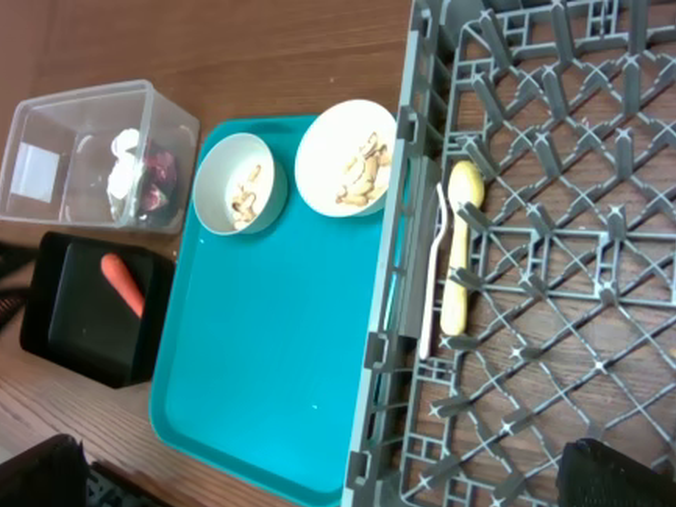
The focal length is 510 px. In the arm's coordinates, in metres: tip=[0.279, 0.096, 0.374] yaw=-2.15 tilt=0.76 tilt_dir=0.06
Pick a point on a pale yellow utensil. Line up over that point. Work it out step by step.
Pale yellow utensil: pixel (467, 189)
Spot straight below the gripper: (547, 386)
Gap right in the image ≈ -0.053 m
Gap up in the image ≈ 0.169 m
Image right, in the arm's axes = (cos(yaw), sin(yaw)) = (cos(-2.15), sin(-2.15)) = (-0.547, -0.837)
Image up, in the arm's axes = (-sin(yaw), cos(yaw)) = (0.837, -0.547)
Move = gap right * image right + gap up * image up = -0.053 * (-0.547, -0.837) + 0.169 * (0.837, -0.547) = (0.170, -0.048) m
New position = tip + move = (0.279, 0.096) + (0.170, -0.048) = (0.449, 0.048) m
Length of the move = sqrt(0.170^2 + (-0.048)^2) = 0.177 m
Lined up before the move (within 0.02 m)? 0.177 >= 0.02, so no
